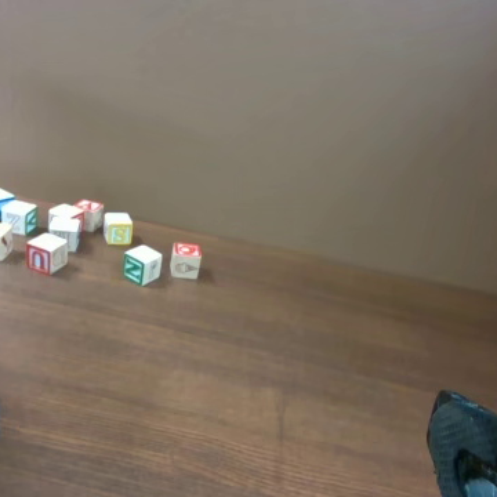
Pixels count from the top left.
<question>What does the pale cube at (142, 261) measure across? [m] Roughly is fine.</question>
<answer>0.04m.</answer>
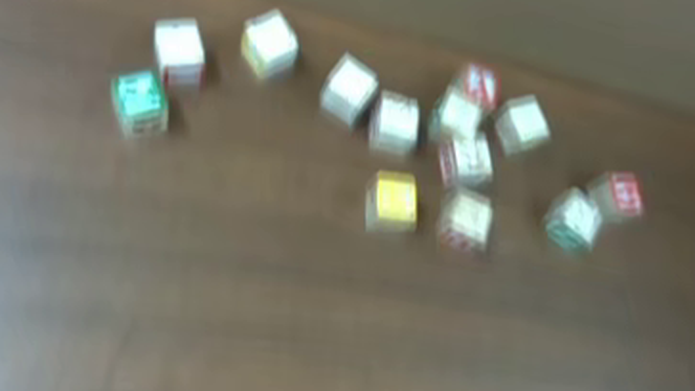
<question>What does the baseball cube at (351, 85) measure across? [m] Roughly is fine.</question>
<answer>0.04m.</answer>
